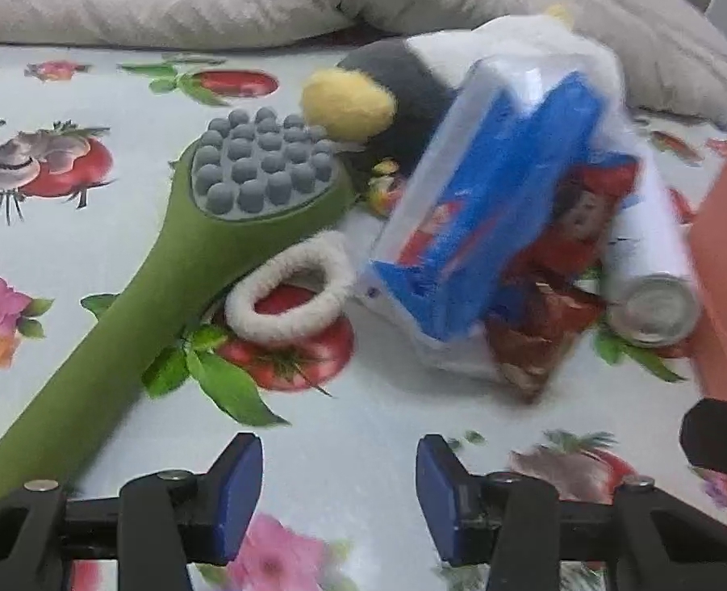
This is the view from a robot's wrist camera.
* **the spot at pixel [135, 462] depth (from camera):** 8.8 in
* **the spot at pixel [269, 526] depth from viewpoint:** 8.6 in
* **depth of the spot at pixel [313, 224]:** 12.6 in
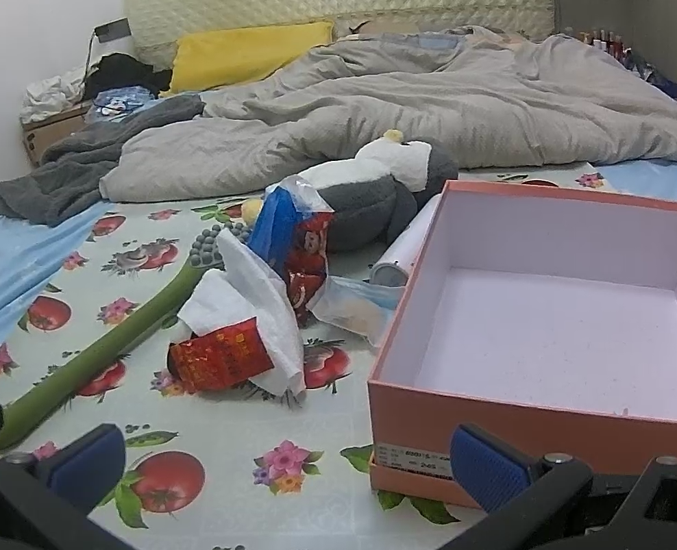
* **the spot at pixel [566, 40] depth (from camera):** 49.8 in
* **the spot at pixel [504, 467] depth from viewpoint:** 4.2 in
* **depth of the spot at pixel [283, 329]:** 19.3 in
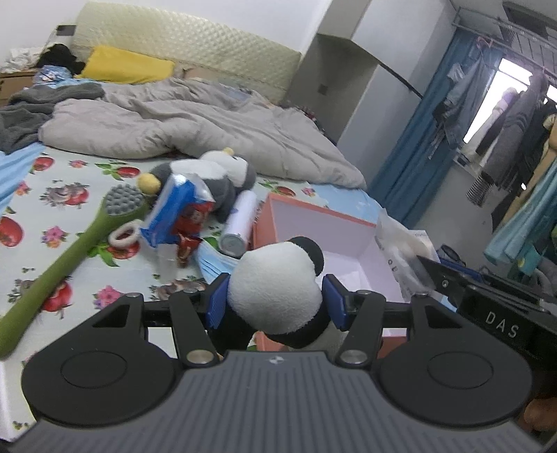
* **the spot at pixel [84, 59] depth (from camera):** 45.7 in
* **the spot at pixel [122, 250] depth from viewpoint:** 16.3 in
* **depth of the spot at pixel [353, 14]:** 56.1 in
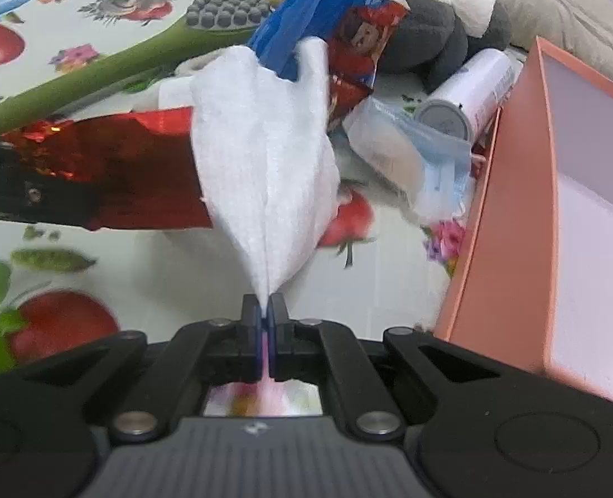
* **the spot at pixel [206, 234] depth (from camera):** 10.0 in
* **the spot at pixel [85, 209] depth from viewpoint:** 6.1 in
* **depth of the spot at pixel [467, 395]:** 2.8 in
